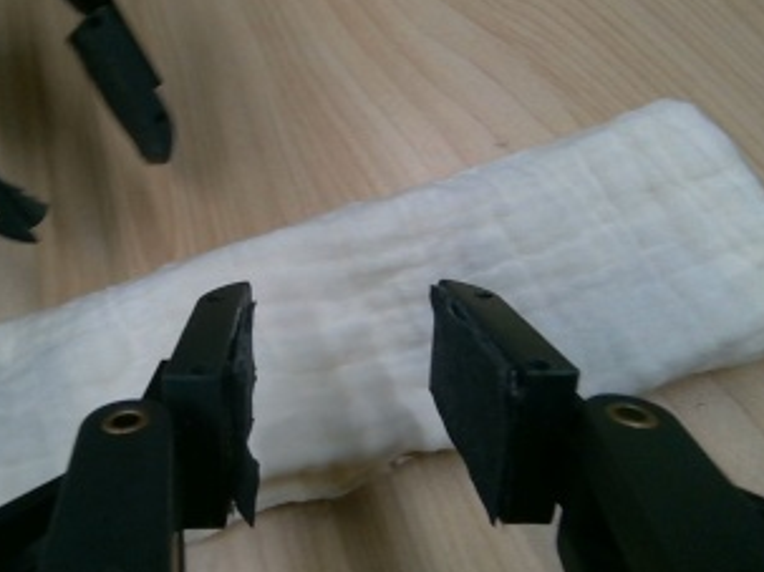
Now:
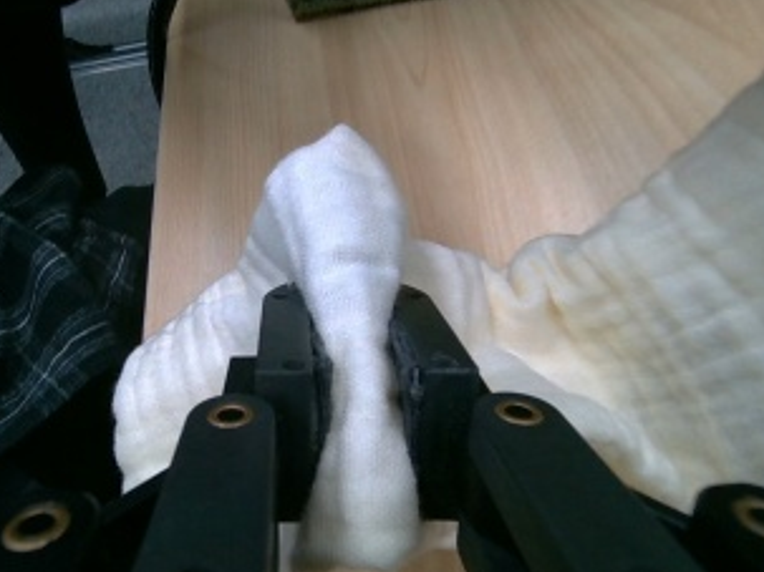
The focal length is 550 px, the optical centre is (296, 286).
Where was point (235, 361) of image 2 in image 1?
on the gripper
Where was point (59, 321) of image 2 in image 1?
out of view
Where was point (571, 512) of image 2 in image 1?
on the gripper
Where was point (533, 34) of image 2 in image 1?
out of view
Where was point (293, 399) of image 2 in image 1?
on the gripper
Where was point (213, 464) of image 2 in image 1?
on the gripper
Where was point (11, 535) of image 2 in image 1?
on the gripper
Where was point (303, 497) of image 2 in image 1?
on the gripper
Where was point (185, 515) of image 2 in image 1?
on the gripper
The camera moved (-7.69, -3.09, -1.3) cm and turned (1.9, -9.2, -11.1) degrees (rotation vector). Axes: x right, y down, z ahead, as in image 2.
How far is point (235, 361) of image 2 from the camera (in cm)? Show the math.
Match in image 1: it moves with the camera, so can't triangulate
Depth by eye ≈ 9.0 cm
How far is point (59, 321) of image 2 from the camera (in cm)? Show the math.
Match in image 1: out of view, so can't triangulate
Depth by eye ≈ 25.5 cm
